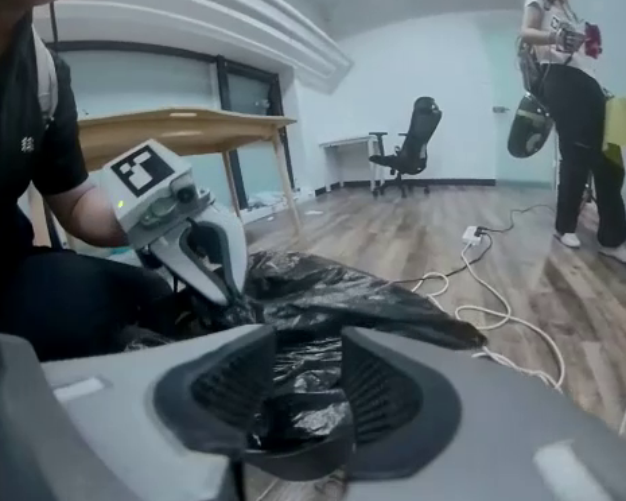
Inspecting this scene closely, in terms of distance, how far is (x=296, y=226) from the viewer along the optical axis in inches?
54.76

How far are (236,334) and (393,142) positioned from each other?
3.366 meters

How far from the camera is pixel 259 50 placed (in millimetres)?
1589

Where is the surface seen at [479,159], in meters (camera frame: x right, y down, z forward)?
(2.360, -1.202, 2.205)

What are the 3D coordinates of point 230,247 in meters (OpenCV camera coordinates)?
(-0.082, -0.002, 0.193)

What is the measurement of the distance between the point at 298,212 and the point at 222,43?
1943mm

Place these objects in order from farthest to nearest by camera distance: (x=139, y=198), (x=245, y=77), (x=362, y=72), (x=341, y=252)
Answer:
(x=362, y=72), (x=245, y=77), (x=341, y=252), (x=139, y=198)

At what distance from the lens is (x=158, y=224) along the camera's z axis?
0.570 feet

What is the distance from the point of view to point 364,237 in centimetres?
119.2

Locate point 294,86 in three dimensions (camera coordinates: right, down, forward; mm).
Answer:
(-241, -2177, 2188)

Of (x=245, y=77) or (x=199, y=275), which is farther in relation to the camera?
(x=245, y=77)

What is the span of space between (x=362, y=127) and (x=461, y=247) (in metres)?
2.750

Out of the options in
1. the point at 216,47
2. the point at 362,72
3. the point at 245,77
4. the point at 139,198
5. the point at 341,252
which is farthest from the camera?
the point at 362,72

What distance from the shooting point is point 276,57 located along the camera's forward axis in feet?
5.952

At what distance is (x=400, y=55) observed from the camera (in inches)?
81.60

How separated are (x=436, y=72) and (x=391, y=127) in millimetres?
1076

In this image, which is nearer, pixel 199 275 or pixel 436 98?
pixel 199 275

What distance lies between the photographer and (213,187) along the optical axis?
1955 millimetres

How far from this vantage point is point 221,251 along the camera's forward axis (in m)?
0.200

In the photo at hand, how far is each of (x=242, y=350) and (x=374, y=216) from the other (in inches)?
64.80

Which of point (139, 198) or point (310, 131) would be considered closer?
point (139, 198)

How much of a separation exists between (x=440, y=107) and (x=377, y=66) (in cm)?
115.9

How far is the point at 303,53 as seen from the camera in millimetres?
1968
